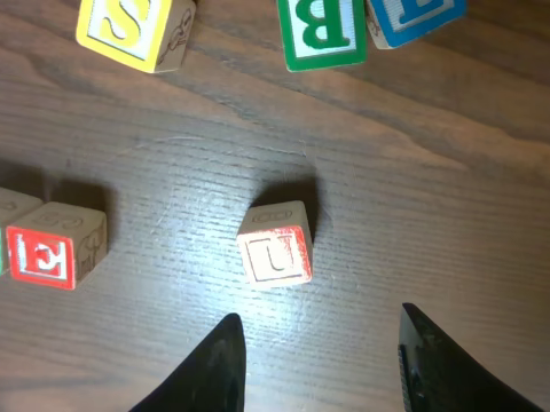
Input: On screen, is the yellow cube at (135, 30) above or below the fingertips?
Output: Above.
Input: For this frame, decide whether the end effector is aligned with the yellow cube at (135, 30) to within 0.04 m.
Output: Nope.
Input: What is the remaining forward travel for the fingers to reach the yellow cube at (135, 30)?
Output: 7.6 cm.
